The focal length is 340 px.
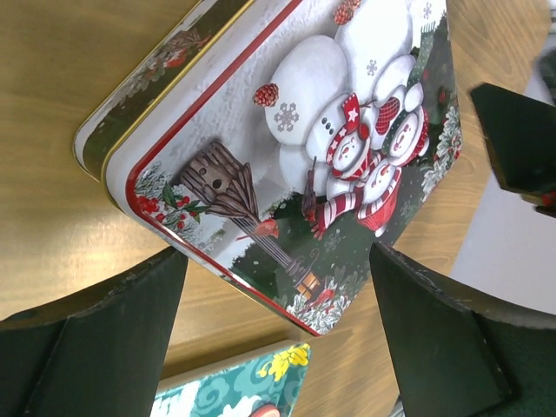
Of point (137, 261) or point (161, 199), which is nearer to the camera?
point (161, 199)

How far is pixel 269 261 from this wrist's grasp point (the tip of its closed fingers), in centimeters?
0.9

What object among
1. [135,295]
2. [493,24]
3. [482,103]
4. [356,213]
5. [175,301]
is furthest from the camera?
[493,24]

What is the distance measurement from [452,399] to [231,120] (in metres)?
0.10

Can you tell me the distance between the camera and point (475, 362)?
6.9cm

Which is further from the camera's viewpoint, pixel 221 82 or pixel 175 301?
pixel 175 301

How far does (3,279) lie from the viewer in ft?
0.46

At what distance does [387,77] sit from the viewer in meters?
0.15

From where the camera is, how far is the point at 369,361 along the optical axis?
0.46m

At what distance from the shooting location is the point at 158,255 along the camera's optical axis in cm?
12.6

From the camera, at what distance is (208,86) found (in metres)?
0.10

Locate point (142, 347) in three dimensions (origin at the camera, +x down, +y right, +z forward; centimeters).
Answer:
(4.4, -4.3, 10.3)

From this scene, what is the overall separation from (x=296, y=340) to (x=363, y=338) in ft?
0.48

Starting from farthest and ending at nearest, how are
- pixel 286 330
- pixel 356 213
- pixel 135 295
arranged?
pixel 286 330
pixel 356 213
pixel 135 295

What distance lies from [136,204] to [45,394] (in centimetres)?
4.9

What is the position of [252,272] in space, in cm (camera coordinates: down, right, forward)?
(2.8, -1.2, 14.0)

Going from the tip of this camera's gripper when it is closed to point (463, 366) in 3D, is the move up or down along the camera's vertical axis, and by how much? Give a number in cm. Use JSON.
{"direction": "down", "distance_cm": 1.8}

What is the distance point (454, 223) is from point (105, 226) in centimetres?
48.7

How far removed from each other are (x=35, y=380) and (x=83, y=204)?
0.348 ft

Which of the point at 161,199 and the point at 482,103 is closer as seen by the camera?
the point at 161,199

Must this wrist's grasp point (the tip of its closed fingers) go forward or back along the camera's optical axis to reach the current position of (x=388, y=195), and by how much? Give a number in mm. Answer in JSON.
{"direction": "forward", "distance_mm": 42}

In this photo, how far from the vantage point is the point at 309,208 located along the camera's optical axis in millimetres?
148

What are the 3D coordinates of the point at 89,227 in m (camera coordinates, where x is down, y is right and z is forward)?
(0.010, -0.089, 0.156)

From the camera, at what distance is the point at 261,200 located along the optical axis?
12.9 cm

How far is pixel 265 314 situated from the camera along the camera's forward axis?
268 millimetres

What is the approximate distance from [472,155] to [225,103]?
45.0 cm

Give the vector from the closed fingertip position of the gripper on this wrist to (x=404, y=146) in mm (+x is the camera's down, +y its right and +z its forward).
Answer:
(-49, 68, 32)
